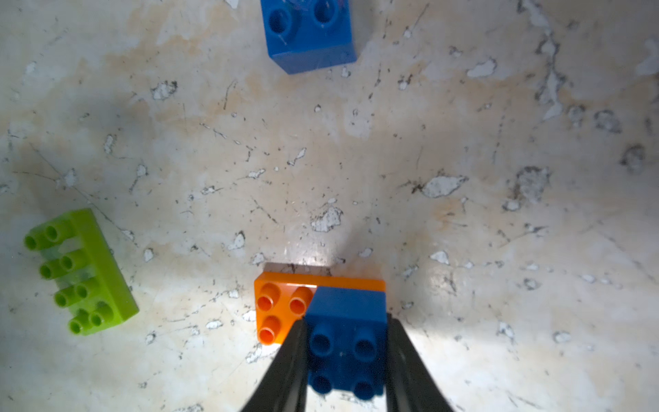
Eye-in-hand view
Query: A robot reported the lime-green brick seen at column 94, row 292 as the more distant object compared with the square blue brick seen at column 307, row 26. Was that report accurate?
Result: Yes
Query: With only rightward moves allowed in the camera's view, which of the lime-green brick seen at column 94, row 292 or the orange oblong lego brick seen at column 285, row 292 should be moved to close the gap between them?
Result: The lime-green brick
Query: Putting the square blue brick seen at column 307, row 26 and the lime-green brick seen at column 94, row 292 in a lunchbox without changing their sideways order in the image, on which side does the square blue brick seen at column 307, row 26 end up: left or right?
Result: Right
